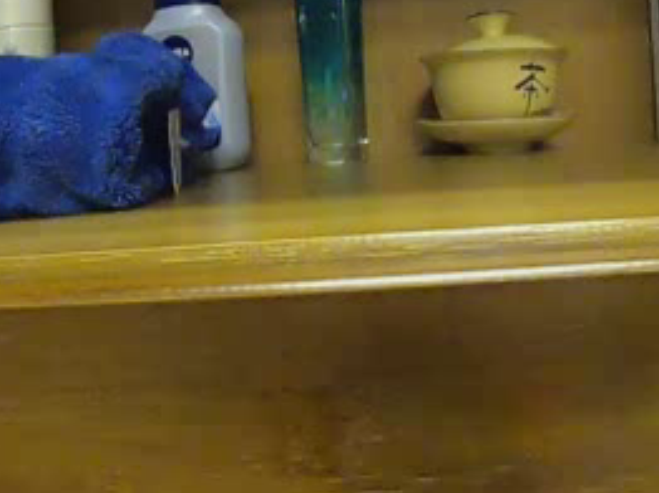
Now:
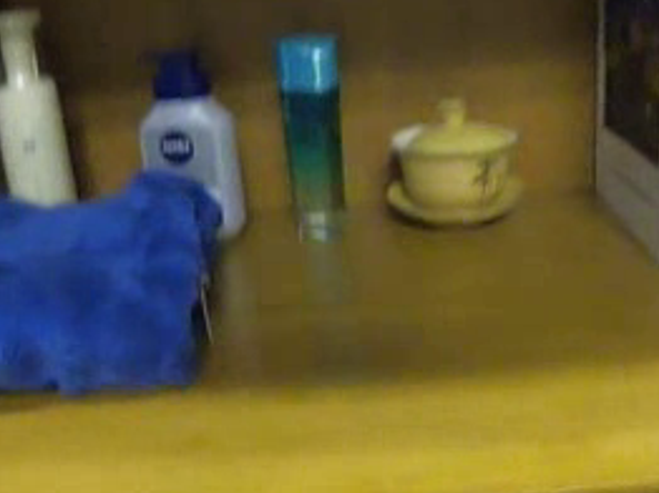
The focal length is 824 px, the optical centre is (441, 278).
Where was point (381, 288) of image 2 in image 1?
[405, 185]
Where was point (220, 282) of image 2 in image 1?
[208, 183]
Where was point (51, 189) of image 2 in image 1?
hidden
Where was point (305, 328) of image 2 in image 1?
[303, 190]
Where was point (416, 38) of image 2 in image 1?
out of view
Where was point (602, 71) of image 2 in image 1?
out of view
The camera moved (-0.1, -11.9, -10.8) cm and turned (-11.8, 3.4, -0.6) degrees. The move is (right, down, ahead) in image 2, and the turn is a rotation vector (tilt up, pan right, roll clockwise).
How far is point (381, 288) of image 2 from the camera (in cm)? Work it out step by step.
Same point in image 1: (405, 185)
Lens distortion: too large to triangulate
Depth by eye ≈ 41.5 cm
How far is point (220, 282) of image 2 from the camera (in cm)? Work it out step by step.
Same point in image 1: (208, 183)
Lens distortion: too large to triangulate
Depth by eye ≈ 42.8 cm
